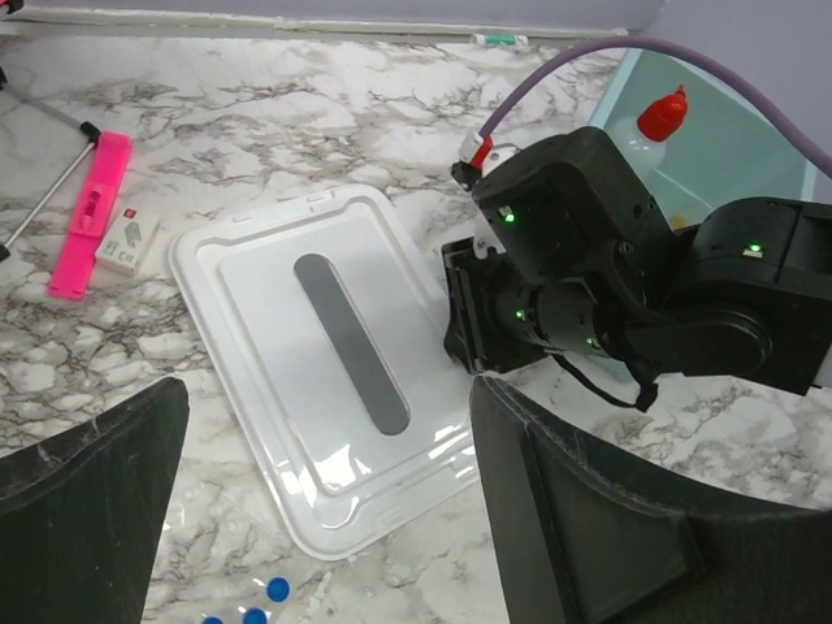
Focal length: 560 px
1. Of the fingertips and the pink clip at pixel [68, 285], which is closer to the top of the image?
The pink clip at pixel [68, 285] is nearer the top of the image than the fingertips.
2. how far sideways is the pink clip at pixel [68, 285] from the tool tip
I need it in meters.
For the pink clip at pixel [68, 285]: 0.214 meters left.
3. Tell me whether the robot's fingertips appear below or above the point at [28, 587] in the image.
In the image, the robot's fingertips are above the point at [28, 587].
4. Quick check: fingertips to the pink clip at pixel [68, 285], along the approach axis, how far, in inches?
8.5 inches ahead.
